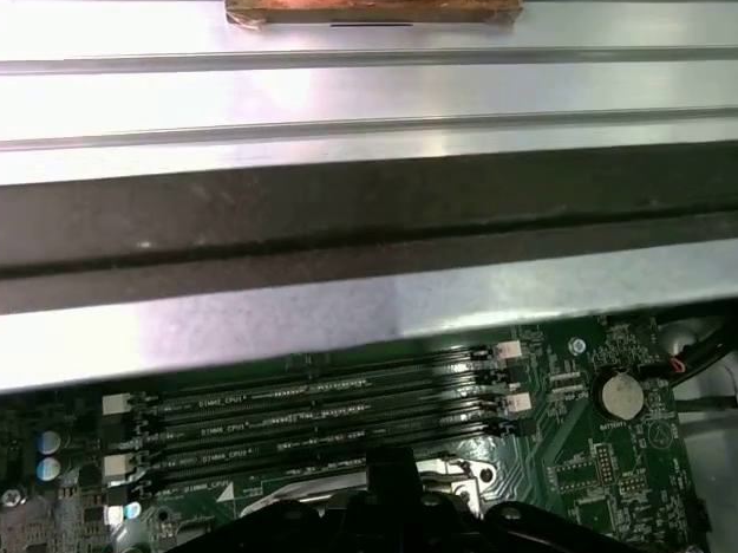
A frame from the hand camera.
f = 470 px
Q1. Give the depth of the spot at (293, 32) relative to the camera.
A1. 24.2 cm.

Q2. which is deeper the spot at (568, 403) or the spot at (245, 519)
A2. The spot at (568, 403).

Q3. Less than 30 cm between the lens and the spot at (363, 66)?
A3. Yes.

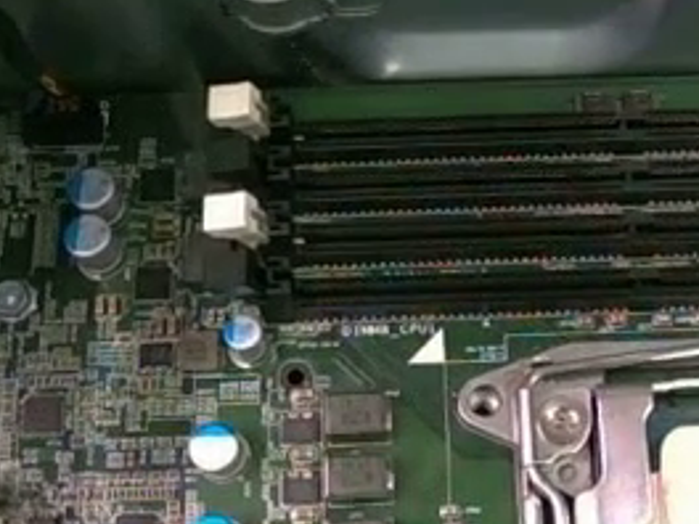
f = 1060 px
Q4. Give the depth of the spot at (141, 398) relative to the camera.
A4. 18.2 cm.

Q5. Less than 9.9 cm between the lens and the spot at (149, 522)?
A5. No.

